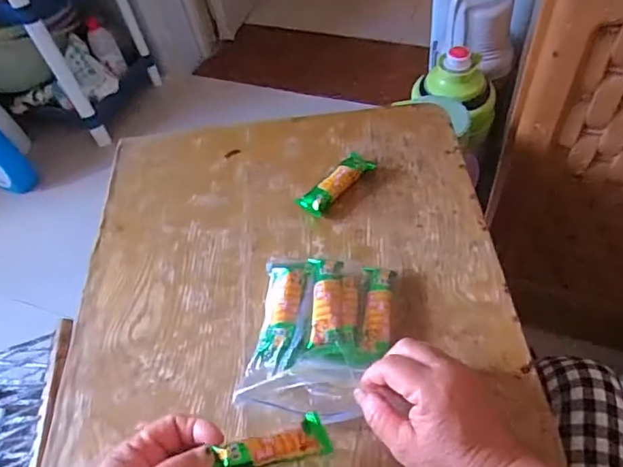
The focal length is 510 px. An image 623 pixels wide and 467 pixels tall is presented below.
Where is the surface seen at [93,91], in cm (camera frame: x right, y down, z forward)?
(-56.5, -36.9, 134.7)

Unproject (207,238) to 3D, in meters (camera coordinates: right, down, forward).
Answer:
(-0.105, 0.005, 0.520)

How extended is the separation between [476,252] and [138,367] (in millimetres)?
321

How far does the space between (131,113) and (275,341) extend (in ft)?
4.159

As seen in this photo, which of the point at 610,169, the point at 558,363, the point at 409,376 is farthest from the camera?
the point at 610,169

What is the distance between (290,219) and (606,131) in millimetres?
379

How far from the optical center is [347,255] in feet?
1.605

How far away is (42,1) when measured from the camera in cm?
120.3

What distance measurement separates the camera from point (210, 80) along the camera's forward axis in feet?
5.279

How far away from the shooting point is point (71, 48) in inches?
50.41

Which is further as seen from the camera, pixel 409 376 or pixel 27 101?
pixel 27 101

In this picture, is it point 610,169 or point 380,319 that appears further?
point 610,169

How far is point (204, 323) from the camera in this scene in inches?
18.19

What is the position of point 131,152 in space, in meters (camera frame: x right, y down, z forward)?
(-0.211, -0.096, 0.609)

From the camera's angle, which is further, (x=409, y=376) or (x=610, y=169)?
(x=610, y=169)

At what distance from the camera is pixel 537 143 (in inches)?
23.86

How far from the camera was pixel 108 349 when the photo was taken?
1.500 ft

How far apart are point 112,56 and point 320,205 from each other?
112.6 cm

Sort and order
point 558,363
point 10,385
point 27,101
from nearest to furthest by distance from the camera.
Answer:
1. point 558,363
2. point 10,385
3. point 27,101

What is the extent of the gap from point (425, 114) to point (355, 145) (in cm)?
9.6

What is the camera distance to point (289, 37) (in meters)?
1.664

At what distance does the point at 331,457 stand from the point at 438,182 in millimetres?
295

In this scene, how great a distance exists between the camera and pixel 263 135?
1.964 feet
